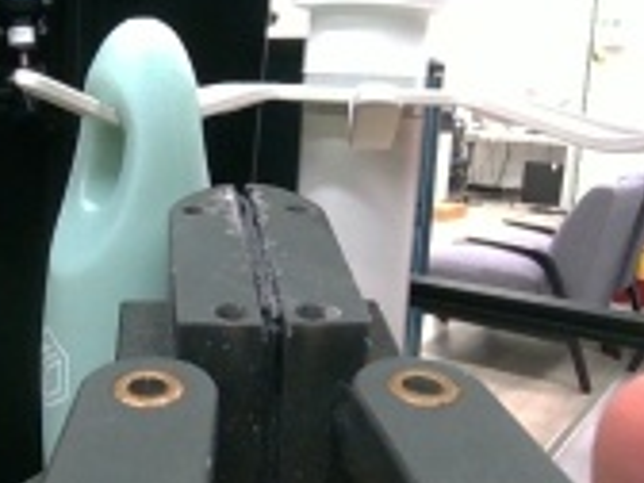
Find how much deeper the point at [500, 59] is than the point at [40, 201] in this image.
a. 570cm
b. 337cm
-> b
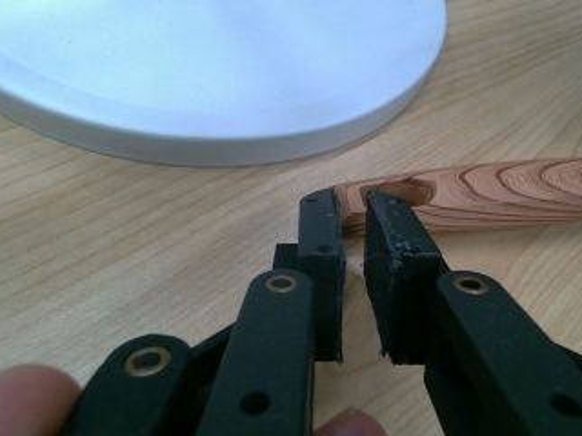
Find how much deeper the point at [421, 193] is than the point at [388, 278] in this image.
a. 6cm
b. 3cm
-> b
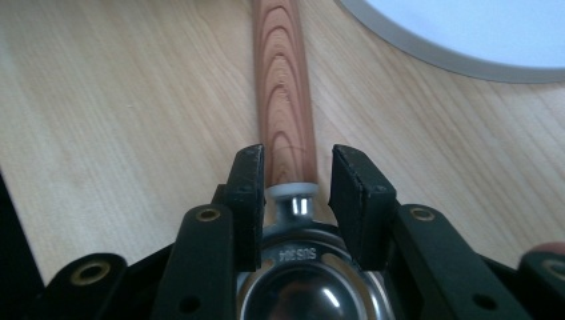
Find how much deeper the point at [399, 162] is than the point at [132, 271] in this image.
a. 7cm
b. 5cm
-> a
